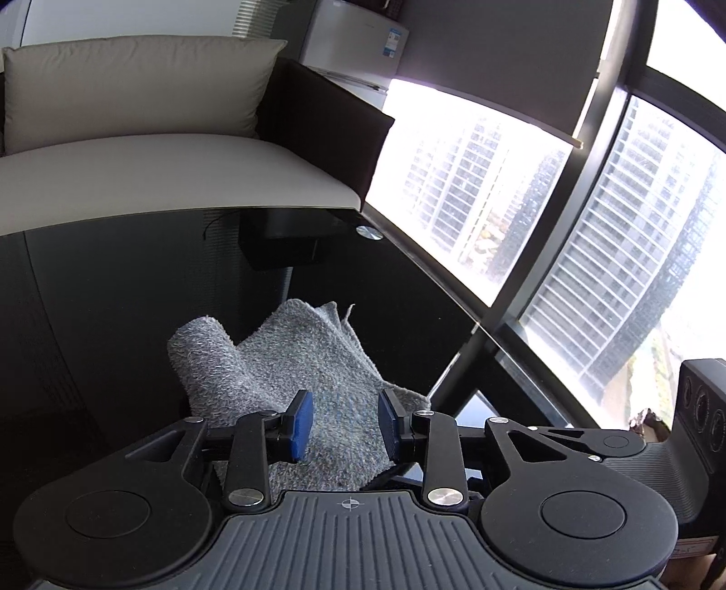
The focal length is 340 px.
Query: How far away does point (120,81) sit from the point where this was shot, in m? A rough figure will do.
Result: That's 0.62 m.
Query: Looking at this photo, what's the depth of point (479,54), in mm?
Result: Depth: 893 mm.
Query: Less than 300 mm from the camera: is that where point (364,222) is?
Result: No.
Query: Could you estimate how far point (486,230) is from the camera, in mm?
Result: Depth: 1149 mm.
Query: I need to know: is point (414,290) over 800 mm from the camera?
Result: No.
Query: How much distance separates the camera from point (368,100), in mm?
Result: The camera is 1291 mm from point (368,100).
